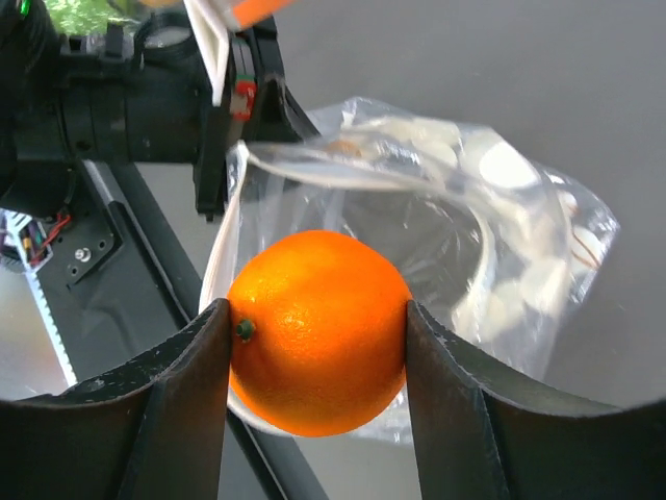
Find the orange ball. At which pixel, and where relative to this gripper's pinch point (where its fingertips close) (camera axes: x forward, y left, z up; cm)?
(312, 359), offset (-2.7, 0.2, -1.2)

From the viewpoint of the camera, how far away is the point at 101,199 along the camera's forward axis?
0.399 metres

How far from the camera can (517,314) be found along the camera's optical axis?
0.814 feet

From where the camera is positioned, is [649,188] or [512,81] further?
[512,81]

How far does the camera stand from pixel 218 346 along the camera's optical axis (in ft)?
0.354

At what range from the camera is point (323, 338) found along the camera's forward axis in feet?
0.404

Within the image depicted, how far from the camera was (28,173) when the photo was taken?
1.178 ft

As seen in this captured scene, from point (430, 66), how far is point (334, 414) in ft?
0.902

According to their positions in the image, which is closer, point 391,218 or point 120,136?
point 120,136

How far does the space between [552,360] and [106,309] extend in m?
0.368

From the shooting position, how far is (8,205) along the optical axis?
1.198 feet

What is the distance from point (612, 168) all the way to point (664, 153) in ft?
0.093

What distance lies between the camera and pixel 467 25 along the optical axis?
0.303 m

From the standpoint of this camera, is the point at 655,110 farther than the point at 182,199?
No

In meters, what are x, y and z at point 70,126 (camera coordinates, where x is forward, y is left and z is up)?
(0.178, 0.116, 0.056)

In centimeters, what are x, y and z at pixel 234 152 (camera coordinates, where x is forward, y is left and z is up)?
(20.1, 4.8, 5.0)

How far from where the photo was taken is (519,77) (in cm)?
28.4

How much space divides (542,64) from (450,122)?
7.2cm
